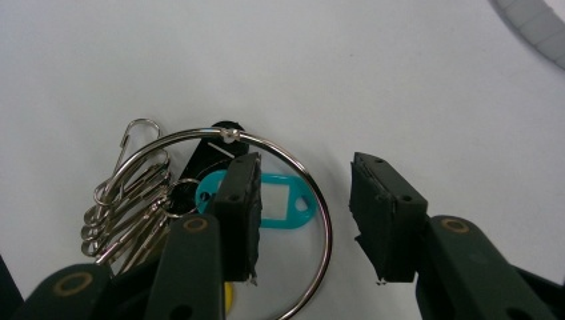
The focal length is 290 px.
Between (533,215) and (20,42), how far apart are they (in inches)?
9.33

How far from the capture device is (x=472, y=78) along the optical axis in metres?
0.125

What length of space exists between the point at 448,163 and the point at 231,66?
0.103m

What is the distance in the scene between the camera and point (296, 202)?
0.120m

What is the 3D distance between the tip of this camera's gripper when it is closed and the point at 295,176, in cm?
0.7

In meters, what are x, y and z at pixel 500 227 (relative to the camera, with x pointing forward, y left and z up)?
(0.121, -0.092, -0.029)

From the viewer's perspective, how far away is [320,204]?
0.116m

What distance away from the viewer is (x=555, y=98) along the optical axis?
0.124 metres

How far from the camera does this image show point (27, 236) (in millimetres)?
125

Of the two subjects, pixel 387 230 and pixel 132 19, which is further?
pixel 132 19

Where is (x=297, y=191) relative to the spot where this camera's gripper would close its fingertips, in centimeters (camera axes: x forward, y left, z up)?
(0.6, 0.2, -0.6)

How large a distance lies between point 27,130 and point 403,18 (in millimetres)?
174

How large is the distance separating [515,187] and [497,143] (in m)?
0.020

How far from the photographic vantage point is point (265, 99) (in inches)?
4.97

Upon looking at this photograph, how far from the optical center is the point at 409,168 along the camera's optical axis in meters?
0.123

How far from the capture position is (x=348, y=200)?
0.403 ft

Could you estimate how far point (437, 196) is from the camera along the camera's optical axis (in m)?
0.122

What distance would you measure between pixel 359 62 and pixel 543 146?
0.282 ft

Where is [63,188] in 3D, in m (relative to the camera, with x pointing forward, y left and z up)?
(0.126, 0.096, -0.013)

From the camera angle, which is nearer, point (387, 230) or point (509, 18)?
point (387, 230)

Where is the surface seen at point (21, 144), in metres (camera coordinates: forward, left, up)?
(0.127, 0.115, 0.007)

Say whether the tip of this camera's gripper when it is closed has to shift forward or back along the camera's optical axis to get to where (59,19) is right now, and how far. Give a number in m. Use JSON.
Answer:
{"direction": "forward", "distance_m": 0.018}

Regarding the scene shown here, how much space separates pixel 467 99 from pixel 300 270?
102 mm

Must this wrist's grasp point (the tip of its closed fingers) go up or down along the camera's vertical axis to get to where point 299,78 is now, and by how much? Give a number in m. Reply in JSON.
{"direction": "up", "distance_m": 0.042}

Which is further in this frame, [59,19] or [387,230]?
[59,19]
